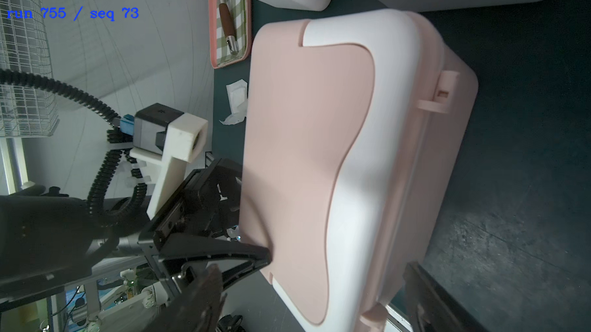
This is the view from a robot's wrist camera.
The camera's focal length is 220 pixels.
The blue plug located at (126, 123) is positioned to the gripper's left.
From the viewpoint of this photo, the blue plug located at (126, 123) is nineteen centimetres away.
